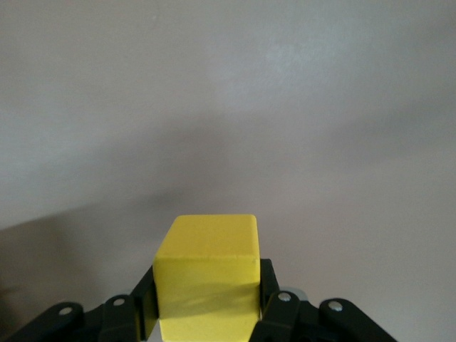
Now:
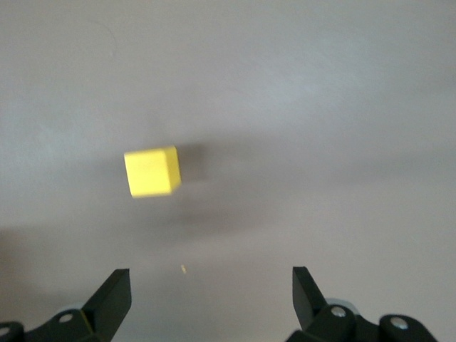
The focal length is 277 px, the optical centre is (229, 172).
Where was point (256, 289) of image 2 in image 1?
[323, 243]
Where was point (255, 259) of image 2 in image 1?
[320, 213]
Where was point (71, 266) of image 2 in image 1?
[133, 249]
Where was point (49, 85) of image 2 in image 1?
[88, 61]
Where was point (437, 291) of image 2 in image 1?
out of view
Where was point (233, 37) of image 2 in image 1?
out of view
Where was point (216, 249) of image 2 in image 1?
[280, 209]
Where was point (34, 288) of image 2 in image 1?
[97, 276]
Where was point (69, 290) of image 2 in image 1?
[133, 273]
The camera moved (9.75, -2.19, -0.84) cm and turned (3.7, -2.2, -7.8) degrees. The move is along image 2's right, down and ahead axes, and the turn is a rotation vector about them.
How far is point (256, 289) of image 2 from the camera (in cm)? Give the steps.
Match in image 1: (323, 243)
Lens distortion: small
Corrected for the turn = (323, 243) rotated by (-3.7, 2.2, 7.8) degrees = (325, 277)
Shift in x = 325 - 256 = 69 px
Pixels from centre = 325 - 229 = 96 px
Depth = (focal length · move right - pixels from centre · move ahead) / shift = (277 · 9.75 - 96 · (-0.84)) / 69 = (2700.75 - (-80.64)) / 69 = 2781.39 / 69 = 40.3 cm
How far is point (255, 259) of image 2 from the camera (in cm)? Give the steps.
Match in image 1: (320, 213)
Lens distortion: small
Corrected for the turn = (320, 213) rotated by (-3.7, 2.2, 7.8) degrees = (325, 245)
Shift in x = 325 - 255 = 70 px
Pixels from centre = 325 - 229 = 96 px
Depth = (focal length · move right - pixels from centre · move ahead) / shift = (277 · 9.75 - 96 · (-0.84)) / 70 = (2700.75 - (-80.64)) / 70 = 2781.39 / 70 = 39.7 cm
